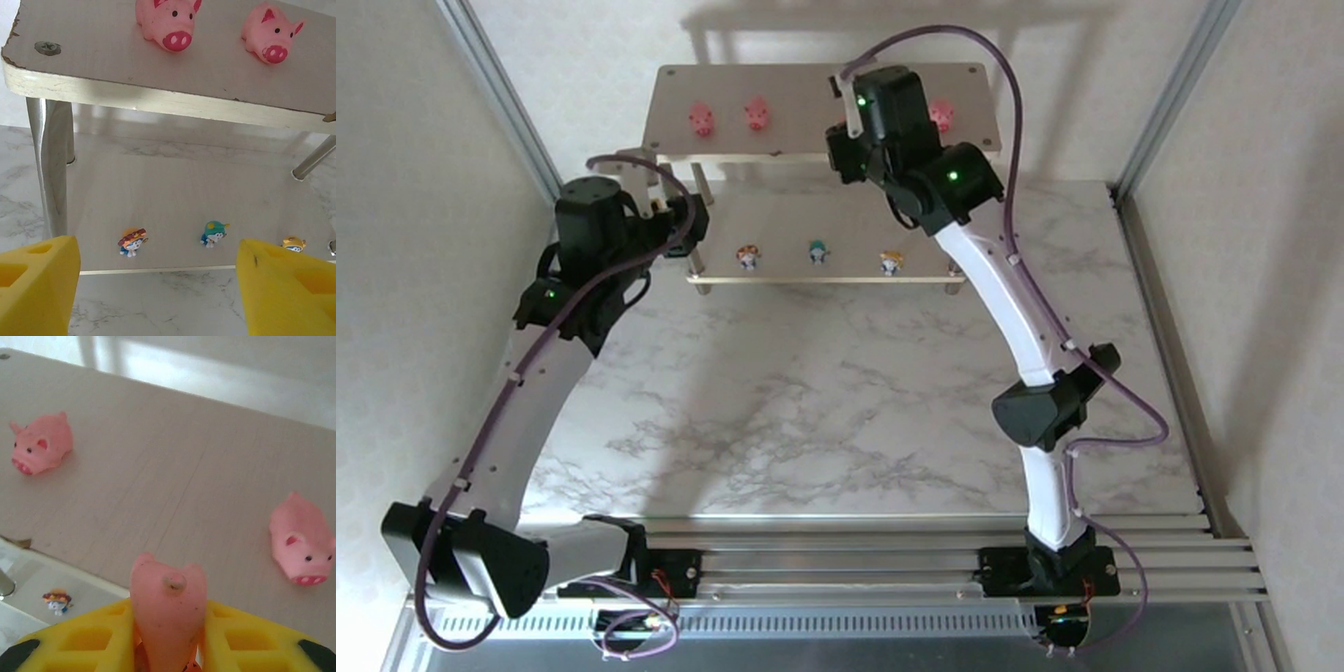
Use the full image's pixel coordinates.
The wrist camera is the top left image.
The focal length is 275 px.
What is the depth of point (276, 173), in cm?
55.9
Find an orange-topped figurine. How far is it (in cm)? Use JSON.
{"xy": [294, 243], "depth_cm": 41.0}
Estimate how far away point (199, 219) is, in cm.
43.8
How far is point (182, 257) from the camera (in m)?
0.39
